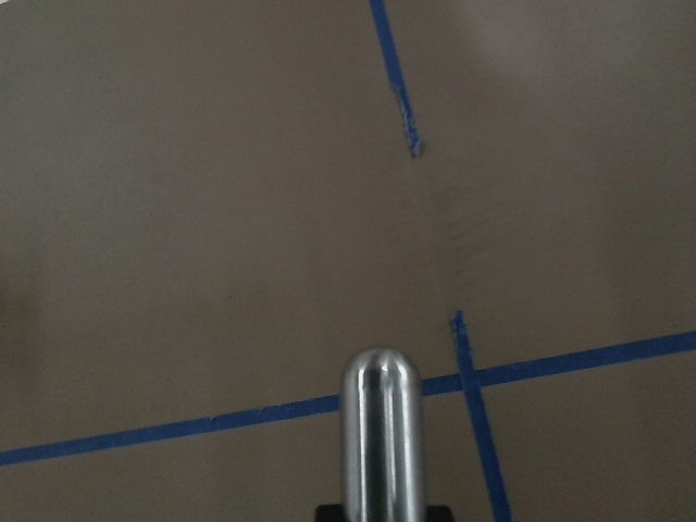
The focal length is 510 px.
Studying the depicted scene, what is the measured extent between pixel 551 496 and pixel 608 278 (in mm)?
127

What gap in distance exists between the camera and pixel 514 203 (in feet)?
1.035

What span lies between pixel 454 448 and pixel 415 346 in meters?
0.063

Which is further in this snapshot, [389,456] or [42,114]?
[42,114]

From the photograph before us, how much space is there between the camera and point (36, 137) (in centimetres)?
41.7

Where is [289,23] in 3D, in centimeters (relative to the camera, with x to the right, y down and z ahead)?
(-4.4, -18.1, 38.1)

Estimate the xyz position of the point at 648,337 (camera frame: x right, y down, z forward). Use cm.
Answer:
(16.8, 4.1, 28.3)

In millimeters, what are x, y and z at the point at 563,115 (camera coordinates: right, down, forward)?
(136, -94, 319)

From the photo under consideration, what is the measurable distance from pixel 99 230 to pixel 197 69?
0.145 metres

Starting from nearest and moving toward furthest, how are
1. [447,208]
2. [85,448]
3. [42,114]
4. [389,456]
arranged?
[389,456] → [447,208] → [85,448] → [42,114]

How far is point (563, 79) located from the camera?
32.4 cm

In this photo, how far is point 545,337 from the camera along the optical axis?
296 mm

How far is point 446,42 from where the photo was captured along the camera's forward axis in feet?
1.143

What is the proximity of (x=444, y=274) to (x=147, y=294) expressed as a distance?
210 mm

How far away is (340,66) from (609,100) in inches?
7.07

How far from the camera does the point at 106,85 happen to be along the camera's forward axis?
411 mm

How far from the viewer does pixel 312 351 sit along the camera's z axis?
32.6 centimetres

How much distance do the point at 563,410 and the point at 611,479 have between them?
42 millimetres

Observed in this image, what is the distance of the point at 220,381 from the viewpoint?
337 mm

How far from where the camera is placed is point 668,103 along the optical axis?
30.6cm

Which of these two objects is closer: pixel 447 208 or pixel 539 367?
pixel 539 367

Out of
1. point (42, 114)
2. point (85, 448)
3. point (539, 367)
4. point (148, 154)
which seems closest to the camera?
point (539, 367)

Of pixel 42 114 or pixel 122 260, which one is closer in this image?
pixel 122 260
